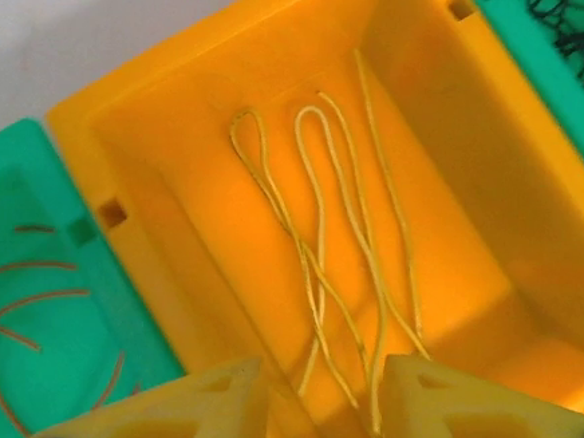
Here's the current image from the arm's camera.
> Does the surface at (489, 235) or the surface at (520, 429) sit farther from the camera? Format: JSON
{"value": "surface at (489, 235)"}
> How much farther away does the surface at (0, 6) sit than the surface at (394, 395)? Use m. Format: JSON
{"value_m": 0.143}
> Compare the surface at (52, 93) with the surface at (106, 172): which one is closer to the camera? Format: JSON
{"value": "surface at (106, 172)"}
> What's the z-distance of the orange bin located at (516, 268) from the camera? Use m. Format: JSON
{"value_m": 0.201}
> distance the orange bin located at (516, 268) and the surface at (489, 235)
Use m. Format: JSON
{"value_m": 0.016}
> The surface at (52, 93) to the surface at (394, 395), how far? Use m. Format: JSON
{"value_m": 0.199}
